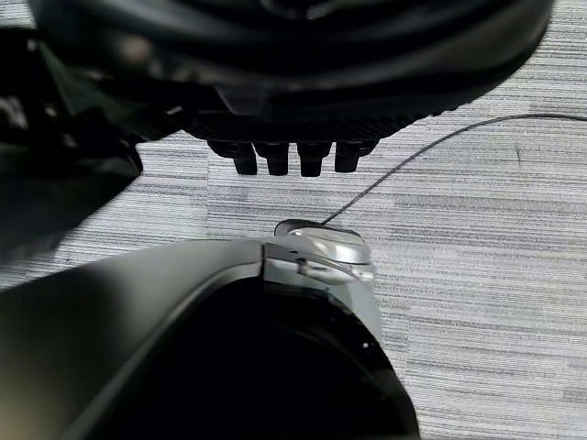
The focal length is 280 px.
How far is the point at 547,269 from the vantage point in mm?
551

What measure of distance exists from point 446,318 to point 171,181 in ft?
2.224

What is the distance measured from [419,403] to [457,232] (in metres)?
0.382

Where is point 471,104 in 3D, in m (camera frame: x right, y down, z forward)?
(0.359, -0.247, 0.560)

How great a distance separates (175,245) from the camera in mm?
58

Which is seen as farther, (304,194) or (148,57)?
(304,194)

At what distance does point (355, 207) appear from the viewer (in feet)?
1.957

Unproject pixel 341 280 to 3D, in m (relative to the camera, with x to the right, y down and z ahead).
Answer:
(0.013, 0.014, 0.074)

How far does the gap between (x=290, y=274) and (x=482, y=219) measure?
0.636 m

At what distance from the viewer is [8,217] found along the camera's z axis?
0.210 ft

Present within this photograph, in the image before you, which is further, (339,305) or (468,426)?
(468,426)

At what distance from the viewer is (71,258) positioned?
68.7 cm

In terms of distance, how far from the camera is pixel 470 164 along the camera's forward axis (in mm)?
564

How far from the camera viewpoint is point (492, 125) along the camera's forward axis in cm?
55.5

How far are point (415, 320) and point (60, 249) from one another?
2.818 ft

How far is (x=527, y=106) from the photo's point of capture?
546mm

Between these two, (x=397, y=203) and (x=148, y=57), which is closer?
(x=148, y=57)

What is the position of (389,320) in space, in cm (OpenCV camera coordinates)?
(20.7, 20.1, 59.7)

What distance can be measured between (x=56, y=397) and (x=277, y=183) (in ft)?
1.971

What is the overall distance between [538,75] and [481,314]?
0.491 meters

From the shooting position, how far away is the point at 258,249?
0.199 feet
